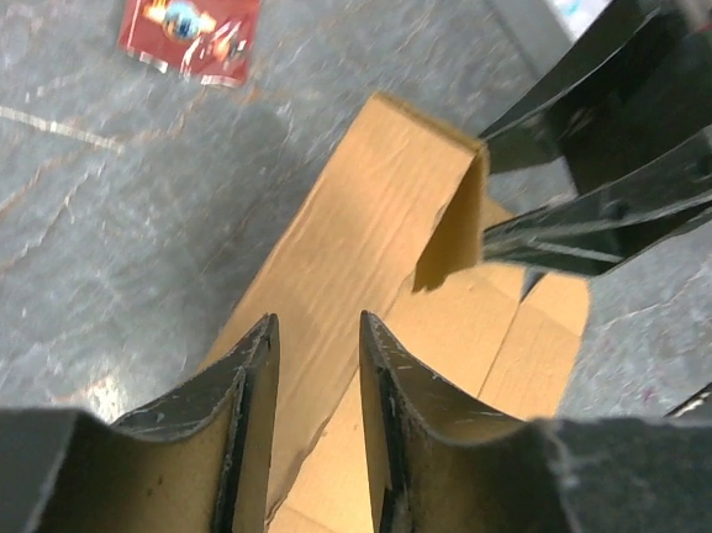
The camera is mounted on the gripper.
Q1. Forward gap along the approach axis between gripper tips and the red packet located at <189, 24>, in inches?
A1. Around 7.7 inches to go.

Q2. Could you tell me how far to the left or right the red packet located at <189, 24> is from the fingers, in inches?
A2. It comes to 2.9 inches left.

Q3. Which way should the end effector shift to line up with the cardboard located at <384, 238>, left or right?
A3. The answer is right.

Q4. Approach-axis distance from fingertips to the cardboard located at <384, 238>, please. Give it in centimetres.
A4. I'd say 4.7 centimetres.

